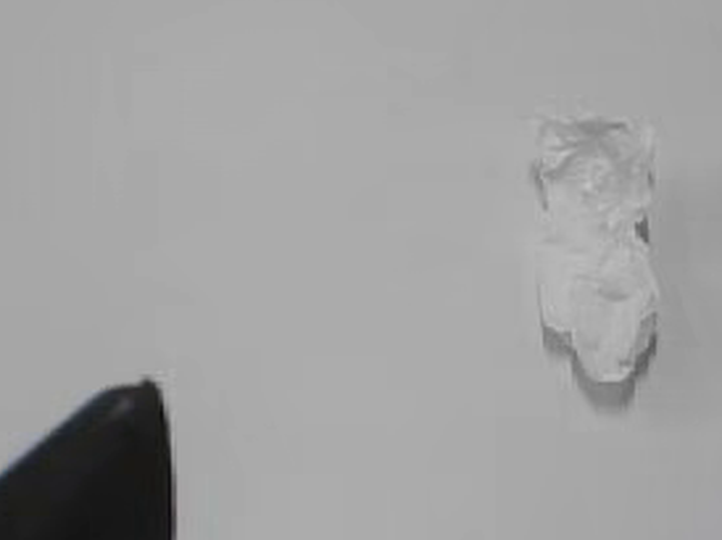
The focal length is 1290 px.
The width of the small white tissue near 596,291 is four centimetres.
